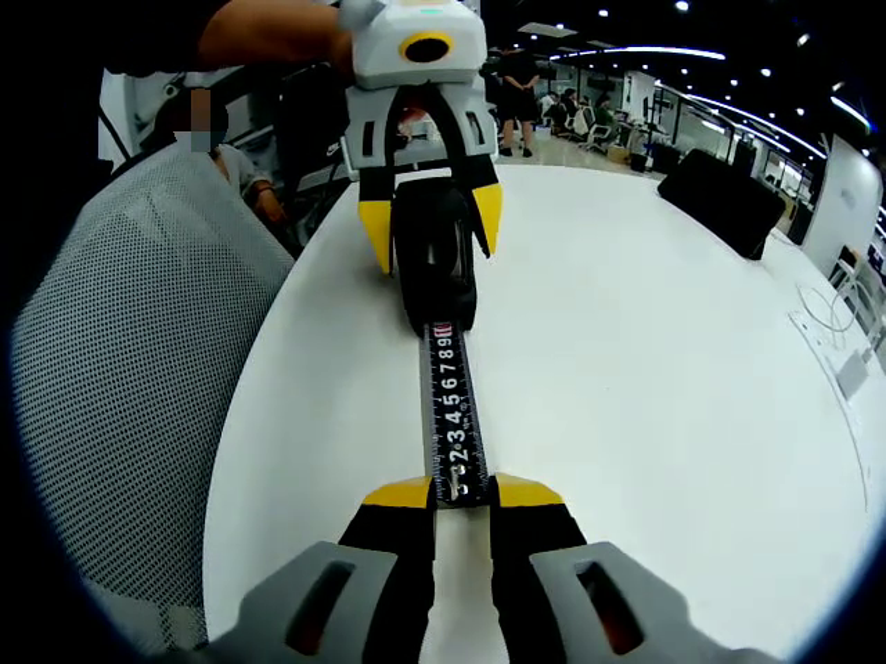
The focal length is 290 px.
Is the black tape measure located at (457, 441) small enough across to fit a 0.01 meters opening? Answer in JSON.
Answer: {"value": false}
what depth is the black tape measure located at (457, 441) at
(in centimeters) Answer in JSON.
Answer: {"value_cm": 12.7}
